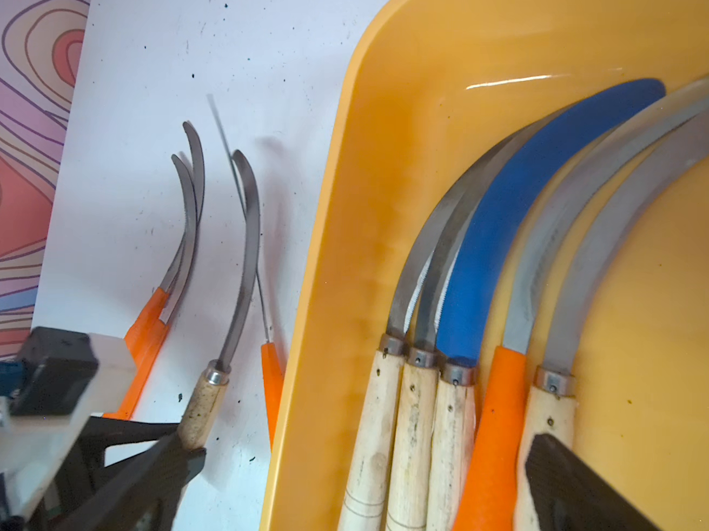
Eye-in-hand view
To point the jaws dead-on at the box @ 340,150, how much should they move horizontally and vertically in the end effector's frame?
left: 1.2 centimeters, then up: 4.7 centimeters
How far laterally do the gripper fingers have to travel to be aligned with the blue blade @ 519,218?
right: 8.5 centimeters
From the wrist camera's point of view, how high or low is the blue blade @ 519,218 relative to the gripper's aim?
up: 1.5 centimeters
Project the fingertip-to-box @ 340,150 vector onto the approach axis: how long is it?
around 12.8 centimeters
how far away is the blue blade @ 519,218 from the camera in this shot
around 19.6 centimeters
